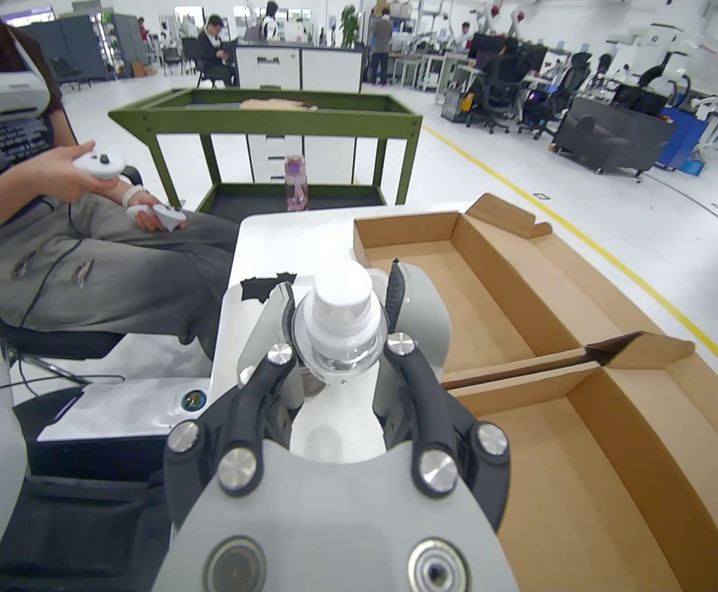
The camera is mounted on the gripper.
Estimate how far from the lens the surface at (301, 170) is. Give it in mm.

840 mm

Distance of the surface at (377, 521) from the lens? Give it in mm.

50 mm

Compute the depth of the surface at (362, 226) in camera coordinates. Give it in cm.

49.5 cm

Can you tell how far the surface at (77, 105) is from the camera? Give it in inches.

146.3 in

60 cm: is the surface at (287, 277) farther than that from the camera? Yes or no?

no

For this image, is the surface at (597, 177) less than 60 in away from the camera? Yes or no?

no

